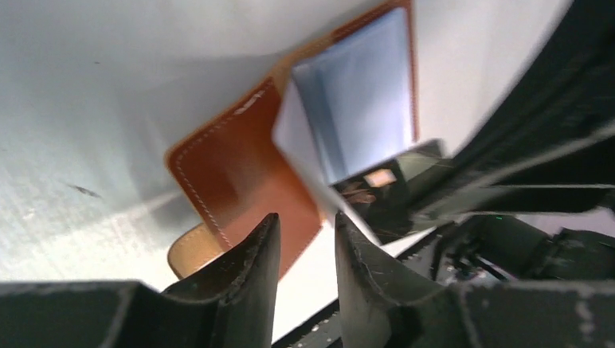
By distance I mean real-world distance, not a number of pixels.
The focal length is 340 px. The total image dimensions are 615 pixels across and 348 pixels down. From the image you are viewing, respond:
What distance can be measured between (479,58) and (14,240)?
0.981ft

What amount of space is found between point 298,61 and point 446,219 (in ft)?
0.348

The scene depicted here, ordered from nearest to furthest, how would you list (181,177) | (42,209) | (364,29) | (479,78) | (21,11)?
(21,11)
(42,209)
(181,177)
(364,29)
(479,78)

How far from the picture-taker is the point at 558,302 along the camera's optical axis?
0.104 ft

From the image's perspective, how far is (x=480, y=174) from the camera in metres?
0.140

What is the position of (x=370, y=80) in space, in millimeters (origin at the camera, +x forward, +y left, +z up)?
(187, -34, 51)

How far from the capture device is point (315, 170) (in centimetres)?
18.9

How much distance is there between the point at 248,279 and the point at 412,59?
181 millimetres

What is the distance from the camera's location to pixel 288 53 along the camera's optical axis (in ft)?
0.518

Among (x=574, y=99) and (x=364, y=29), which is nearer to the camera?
(x=574, y=99)

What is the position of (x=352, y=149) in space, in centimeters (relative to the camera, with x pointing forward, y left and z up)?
(20.0, -2.6, 1.4)

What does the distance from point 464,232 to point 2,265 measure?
38.7cm

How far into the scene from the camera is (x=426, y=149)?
133 mm

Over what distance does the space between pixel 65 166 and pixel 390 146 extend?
0.174 meters

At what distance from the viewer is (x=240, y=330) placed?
0.212 ft

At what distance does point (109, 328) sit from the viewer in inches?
1.21

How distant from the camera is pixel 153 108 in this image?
132 millimetres

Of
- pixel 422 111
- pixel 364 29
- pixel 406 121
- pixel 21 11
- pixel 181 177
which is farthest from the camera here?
pixel 422 111

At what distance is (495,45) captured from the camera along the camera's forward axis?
10.61 inches

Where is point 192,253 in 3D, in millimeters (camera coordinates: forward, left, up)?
(170, 57, -40)

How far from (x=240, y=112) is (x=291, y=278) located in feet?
0.415

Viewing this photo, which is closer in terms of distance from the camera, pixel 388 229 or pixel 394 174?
pixel 394 174

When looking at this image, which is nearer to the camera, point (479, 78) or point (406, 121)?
point (406, 121)
